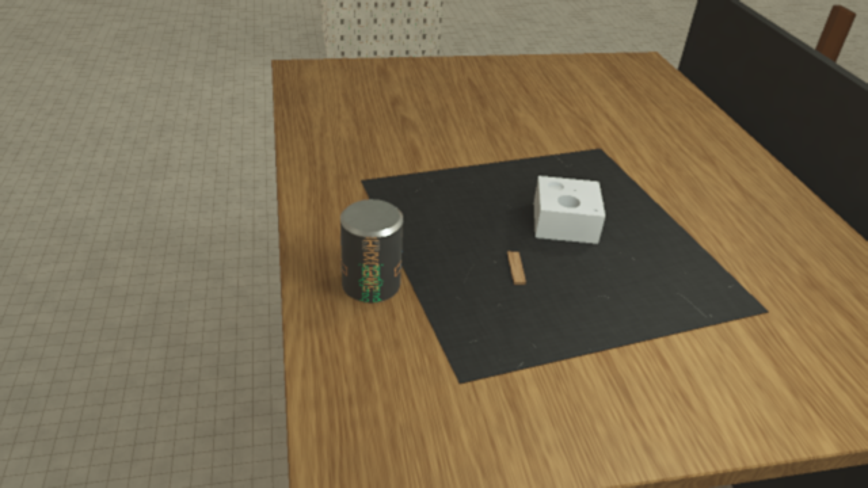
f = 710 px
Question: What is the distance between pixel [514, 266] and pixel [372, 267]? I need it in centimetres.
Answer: 20.8 cm

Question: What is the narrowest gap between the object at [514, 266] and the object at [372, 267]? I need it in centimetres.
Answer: 14.7 cm

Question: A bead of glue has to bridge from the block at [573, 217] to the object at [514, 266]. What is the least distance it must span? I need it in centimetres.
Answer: 5.0 cm

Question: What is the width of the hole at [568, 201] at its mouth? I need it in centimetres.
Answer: 3.3 cm

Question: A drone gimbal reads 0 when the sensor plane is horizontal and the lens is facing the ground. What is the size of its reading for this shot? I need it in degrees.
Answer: 53 degrees

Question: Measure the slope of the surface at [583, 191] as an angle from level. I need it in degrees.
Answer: 1 degree

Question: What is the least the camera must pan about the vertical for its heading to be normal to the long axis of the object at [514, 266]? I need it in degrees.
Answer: 87 degrees

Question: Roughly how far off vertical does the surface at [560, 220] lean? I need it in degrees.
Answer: 0 degrees

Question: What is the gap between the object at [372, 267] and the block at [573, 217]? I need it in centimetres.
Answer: 21.6 cm

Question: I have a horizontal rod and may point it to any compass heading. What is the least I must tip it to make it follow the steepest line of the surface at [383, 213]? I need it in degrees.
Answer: 0 degrees

